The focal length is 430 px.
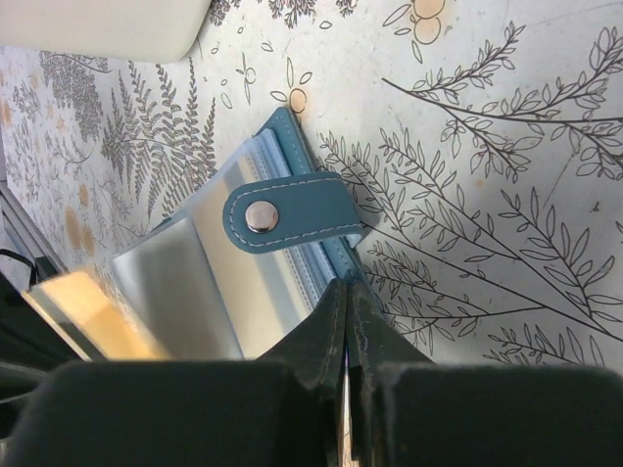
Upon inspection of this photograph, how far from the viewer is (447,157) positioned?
12.0 cm

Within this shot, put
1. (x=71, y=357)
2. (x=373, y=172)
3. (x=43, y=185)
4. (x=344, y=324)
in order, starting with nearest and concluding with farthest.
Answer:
1. (x=344, y=324)
2. (x=373, y=172)
3. (x=71, y=357)
4. (x=43, y=185)

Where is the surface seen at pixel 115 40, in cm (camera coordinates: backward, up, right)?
(-18.2, 8.0, -8.0)

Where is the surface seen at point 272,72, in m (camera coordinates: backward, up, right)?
(-0.169, 0.063, -0.015)

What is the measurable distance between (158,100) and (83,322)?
0.124 metres

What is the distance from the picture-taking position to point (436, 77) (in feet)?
0.389

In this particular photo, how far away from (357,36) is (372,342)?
99 millimetres

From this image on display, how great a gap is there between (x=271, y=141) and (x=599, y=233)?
0.111 m

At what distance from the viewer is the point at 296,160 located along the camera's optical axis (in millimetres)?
157

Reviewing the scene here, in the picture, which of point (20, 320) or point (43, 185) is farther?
point (43, 185)

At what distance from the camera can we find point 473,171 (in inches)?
4.50

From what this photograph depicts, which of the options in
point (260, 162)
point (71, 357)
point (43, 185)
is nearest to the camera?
point (260, 162)

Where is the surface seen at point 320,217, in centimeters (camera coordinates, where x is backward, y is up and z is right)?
(-13.6, 0.5, 0.3)

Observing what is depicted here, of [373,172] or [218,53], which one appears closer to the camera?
[373,172]

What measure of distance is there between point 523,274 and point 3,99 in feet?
1.991

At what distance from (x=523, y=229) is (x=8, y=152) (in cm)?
62.4

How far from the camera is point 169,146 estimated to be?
0.795 feet

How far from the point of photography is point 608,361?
3.77 inches

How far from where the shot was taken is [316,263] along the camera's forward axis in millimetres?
152

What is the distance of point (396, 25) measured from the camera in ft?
0.411

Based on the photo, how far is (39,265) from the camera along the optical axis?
0.482m

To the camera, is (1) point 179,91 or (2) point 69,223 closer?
(1) point 179,91
